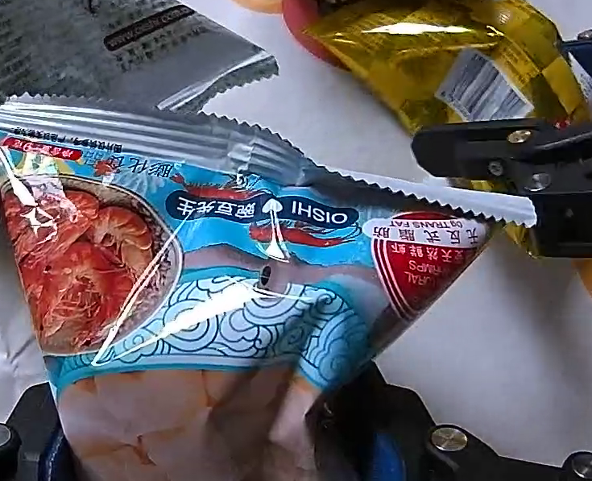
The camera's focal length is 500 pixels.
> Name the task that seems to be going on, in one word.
Grasping
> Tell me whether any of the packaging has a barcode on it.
Yes, there is a barcode on the shiny yellow packet.
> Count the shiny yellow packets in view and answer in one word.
One
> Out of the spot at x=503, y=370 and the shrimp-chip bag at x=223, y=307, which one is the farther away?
The spot at x=503, y=370.
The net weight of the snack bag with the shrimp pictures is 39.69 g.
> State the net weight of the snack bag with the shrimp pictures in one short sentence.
The snack bag's net weight is 39.69 g.
